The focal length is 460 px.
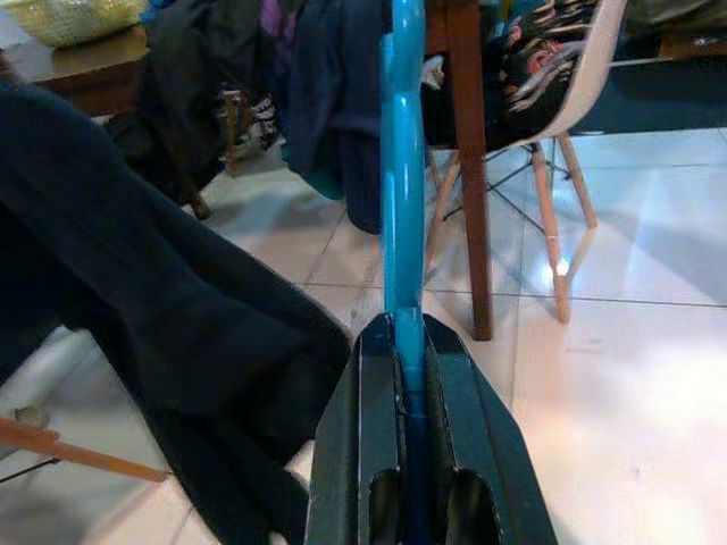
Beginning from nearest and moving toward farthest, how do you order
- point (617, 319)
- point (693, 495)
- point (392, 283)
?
1. point (392, 283)
2. point (693, 495)
3. point (617, 319)

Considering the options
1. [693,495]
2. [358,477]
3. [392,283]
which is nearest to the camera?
[358,477]

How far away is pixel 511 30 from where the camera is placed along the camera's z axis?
2.627ft

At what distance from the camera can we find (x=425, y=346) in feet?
0.303

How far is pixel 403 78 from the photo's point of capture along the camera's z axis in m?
0.112

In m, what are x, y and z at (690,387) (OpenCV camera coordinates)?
(0.603, 0.224, 0.852)

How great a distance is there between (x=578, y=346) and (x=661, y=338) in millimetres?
164

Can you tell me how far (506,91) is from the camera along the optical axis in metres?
0.814

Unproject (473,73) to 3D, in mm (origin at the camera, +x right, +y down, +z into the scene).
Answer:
(163, -291, 691)

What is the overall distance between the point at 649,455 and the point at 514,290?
0.438 m

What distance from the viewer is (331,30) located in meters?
0.695

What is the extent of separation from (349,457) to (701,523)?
89.3cm

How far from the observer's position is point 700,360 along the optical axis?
2.904ft

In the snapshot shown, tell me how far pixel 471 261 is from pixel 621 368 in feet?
1.188

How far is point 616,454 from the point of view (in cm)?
79.2

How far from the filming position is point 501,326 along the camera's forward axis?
1.038 metres

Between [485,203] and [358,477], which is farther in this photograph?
[485,203]

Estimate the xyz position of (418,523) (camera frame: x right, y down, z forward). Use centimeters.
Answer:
(0.9, 4.1, 7.4)

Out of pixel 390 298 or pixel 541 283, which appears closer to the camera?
pixel 390 298

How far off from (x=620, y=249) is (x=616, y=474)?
1.815 ft

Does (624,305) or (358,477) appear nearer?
(358,477)

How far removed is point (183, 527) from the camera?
864 mm

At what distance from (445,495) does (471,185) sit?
0.772 m
